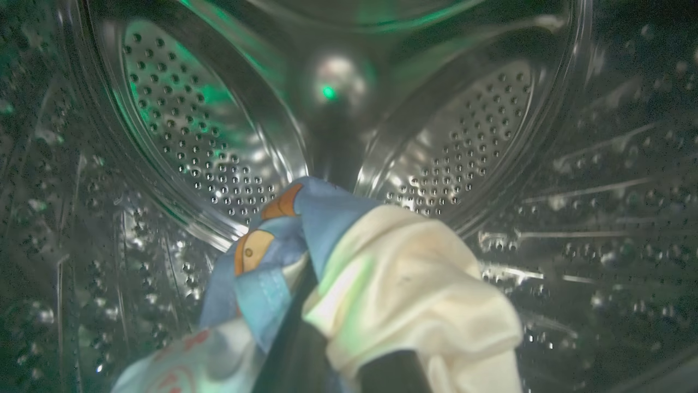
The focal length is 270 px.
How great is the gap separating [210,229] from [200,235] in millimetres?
13

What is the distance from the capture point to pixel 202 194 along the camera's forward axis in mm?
323

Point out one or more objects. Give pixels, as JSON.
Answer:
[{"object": "steel drum", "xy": [218, 142]}]

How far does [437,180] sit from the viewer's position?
1.099 ft

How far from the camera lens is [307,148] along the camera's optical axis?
0.992 feet

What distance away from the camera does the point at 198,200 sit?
1.066 ft

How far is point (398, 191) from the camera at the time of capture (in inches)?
13.36

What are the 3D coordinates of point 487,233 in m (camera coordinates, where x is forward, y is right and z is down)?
(0.326, 0.173, 0.055)

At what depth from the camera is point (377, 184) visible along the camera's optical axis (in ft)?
1.08

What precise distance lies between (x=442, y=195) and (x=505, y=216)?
0.248 ft

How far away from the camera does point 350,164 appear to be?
0.31m

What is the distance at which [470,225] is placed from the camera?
341mm

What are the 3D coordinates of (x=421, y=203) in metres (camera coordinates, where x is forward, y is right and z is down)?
(0.345, 0.095, 0.019)
